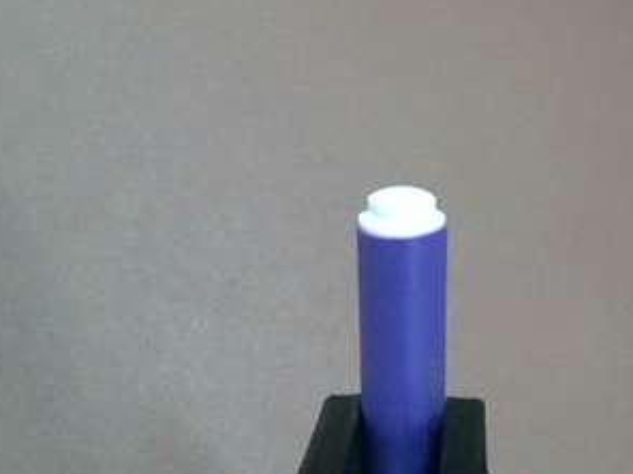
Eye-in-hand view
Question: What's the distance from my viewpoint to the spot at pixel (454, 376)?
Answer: 30 cm

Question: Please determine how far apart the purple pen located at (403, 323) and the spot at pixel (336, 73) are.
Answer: 21 cm

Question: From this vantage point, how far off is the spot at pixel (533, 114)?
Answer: 34 cm

